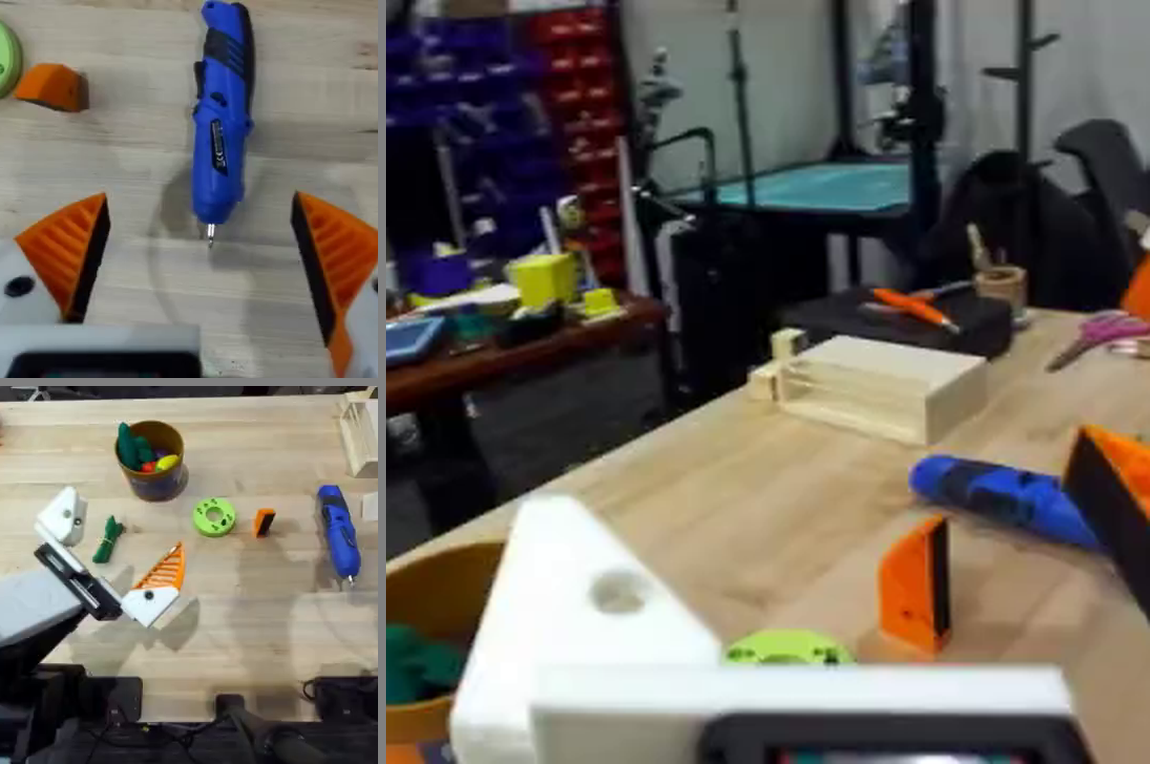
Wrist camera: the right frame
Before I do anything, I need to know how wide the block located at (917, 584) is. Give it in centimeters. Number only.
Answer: 4.3
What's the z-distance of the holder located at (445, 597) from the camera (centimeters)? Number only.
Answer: 46.6
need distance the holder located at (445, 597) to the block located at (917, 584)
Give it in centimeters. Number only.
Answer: 28.2
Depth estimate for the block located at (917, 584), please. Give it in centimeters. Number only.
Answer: 45.8
